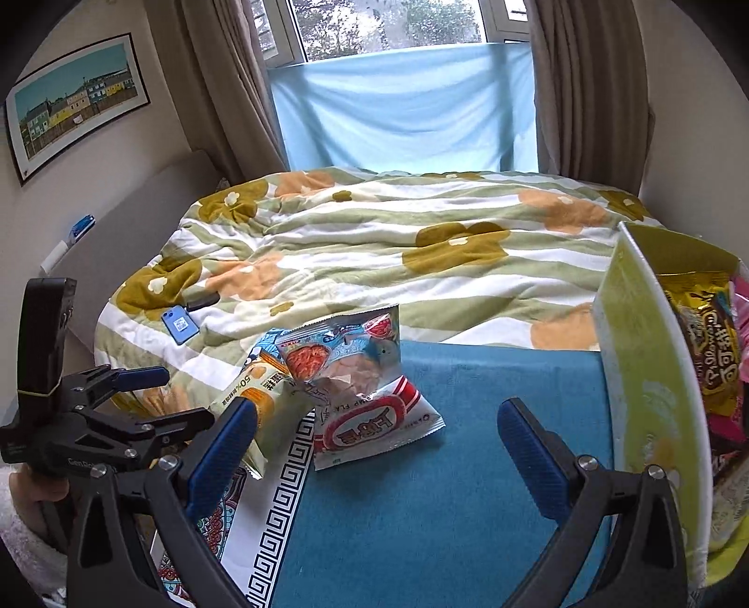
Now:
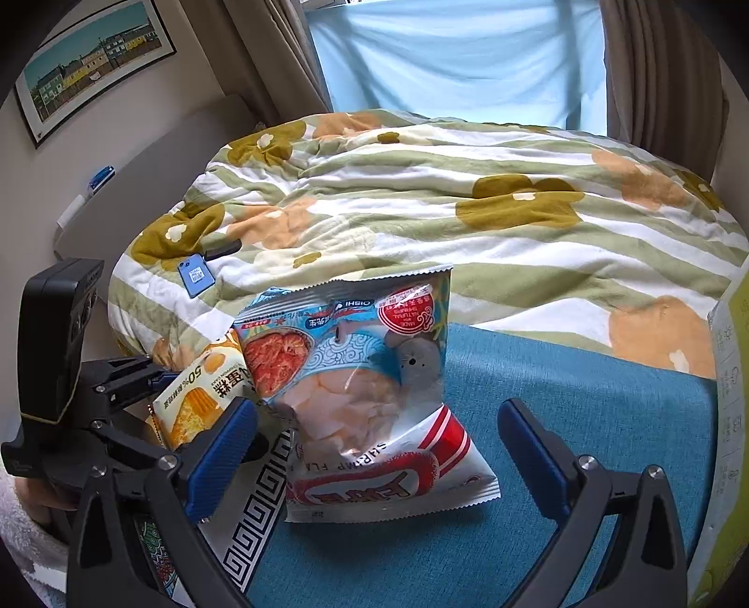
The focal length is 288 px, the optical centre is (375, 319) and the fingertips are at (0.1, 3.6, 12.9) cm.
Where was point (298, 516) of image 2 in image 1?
[323, 465]
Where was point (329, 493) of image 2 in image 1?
[347, 430]
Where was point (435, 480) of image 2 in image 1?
[404, 415]
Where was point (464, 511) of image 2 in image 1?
[426, 439]
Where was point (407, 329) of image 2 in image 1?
[379, 335]
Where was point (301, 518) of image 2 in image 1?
[325, 465]
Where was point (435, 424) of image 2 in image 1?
[399, 383]
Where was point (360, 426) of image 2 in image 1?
[362, 381]
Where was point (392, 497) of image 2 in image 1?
[382, 427]
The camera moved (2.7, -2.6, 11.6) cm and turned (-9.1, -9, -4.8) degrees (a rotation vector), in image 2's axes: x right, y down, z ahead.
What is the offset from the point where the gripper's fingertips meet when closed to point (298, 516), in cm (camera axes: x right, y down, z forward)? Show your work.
In image 1: (323, 465)
Lens distortion: too large to triangulate
Depth by eye: about 12.9 cm
Right of the camera: about -4.3 cm
Down from the camera: about 11.0 cm
Offset = (right, down, depth) - fingertips = (-4.3, 11.0, 12.9) - (0.1, 3.6, 12.9) = (-4.4, 7.4, 0.0) cm
Between the fingers? no
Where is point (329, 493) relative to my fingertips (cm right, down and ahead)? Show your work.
In image 1: (347, 430)
Lens distortion: too large to triangulate
Depth by eye: about 11.0 cm
Right of the camera: about -2.0 cm
Down from the camera: about 7.7 cm
Offset = (right, down, depth) - fingertips = (-2.0, 7.7, 11.0) - (0.1, 3.6, 12.9) = (-2.1, 4.1, -1.9) cm
Between the fingers? no
